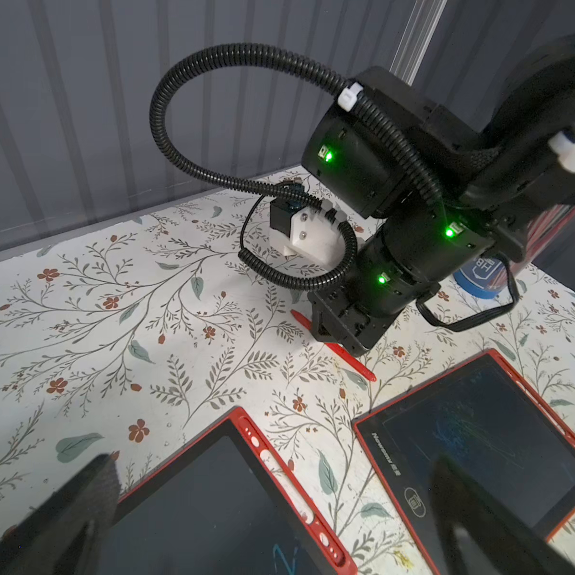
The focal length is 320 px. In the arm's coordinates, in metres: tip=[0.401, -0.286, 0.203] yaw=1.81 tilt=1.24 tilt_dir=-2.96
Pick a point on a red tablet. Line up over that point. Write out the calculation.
Red tablet: pixel (221, 511)
Going straight down, the gripper lands at: (230, 554)
Error right in the picture ~ -0.009 m
Error up in the picture ~ 0.024 m
Picture right, in the arm's axes = (cos(yaw), sin(yaw)) = (cos(1.81), sin(1.81)) = (-0.237, 0.972)
Picture up, in the arm's axes = (-sin(yaw), cos(yaw)) = (-0.972, -0.237)
Move = error right * picture right + error up * picture up = -0.009 * (-0.237, 0.972) + 0.024 * (-0.972, -0.237) = (-0.021, -0.014) m
Goal = tip + move = (0.401, -0.286) + (-0.021, -0.014) = (0.380, -0.300) m
Distance to move = sqrt((-0.021)**2 + (-0.014)**2) = 0.025 m
Lined up already (within 0.02 m)? 0.025 >= 0.02, so no
